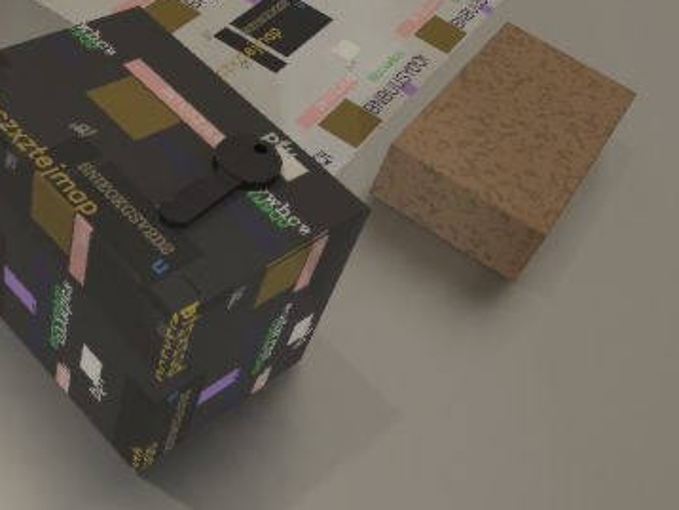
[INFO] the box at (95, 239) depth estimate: 21.8 cm.
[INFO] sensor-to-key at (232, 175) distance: 23.9 cm.
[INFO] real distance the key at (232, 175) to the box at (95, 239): 4.1 cm.
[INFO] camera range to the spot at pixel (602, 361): 34.7 cm.
